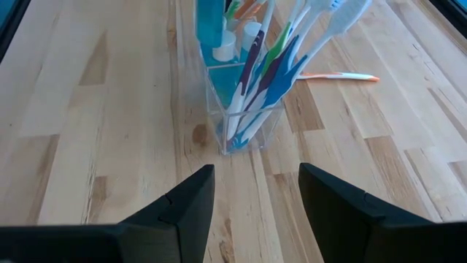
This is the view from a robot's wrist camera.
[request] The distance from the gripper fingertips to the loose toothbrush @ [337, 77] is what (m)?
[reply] 0.278 metres
